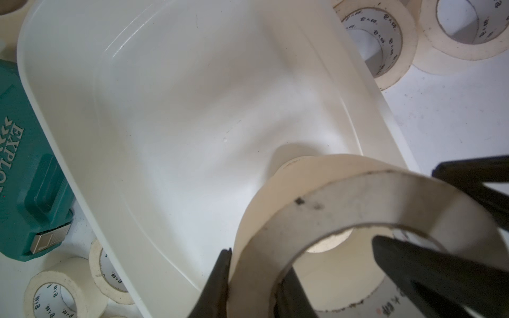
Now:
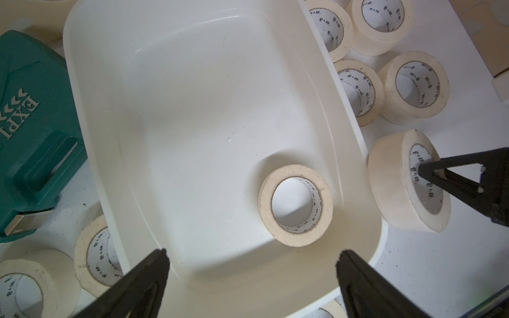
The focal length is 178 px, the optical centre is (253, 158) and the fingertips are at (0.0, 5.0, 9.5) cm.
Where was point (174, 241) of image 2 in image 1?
[190, 255]
